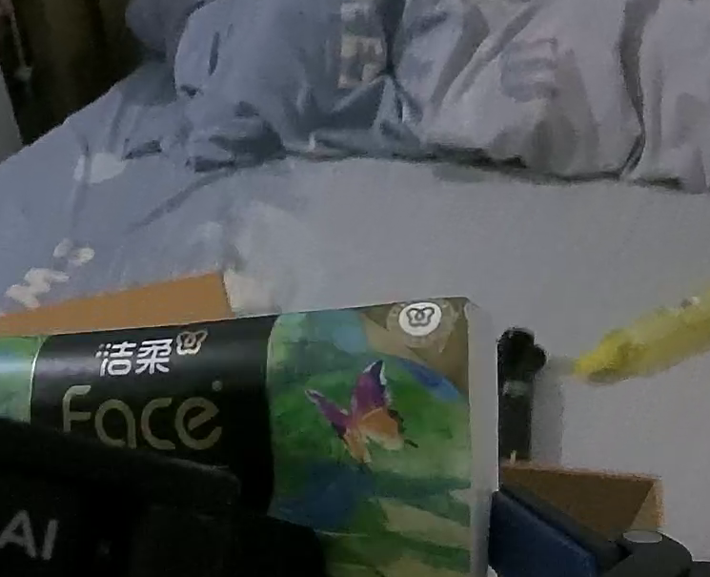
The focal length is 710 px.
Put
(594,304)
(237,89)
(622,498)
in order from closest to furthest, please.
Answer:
(622,498), (594,304), (237,89)

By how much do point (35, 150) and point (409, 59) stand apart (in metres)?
0.587

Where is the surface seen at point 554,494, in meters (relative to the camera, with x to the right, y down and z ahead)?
(0.113, 0.111, 0.371)

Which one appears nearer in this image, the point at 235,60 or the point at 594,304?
the point at 594,304

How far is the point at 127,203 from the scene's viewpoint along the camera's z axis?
0.853 metres

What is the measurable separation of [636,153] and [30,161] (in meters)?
0.857

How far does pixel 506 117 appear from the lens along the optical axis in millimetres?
806

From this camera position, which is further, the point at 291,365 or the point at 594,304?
the point at 594,304

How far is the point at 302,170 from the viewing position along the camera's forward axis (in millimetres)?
892

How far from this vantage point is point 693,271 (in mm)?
693

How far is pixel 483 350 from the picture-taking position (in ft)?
0.378

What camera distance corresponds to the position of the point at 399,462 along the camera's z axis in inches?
4.12

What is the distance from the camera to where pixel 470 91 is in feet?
2.765

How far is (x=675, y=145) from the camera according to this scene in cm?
81.6

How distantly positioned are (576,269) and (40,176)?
728 millimetres

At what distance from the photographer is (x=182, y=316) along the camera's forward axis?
1.959 ft

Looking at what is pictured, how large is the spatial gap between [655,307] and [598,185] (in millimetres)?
232

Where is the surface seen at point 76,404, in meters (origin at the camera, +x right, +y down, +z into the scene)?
(-0.049, 0.021, 0.118)

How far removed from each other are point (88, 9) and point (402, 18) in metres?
0.828

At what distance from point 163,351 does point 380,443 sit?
0.040 m

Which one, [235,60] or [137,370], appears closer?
[137,370]

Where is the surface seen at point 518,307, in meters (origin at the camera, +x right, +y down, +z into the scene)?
(0.155, 0.017, 0.657)

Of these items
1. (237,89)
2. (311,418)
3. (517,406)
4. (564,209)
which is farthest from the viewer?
(237,89)
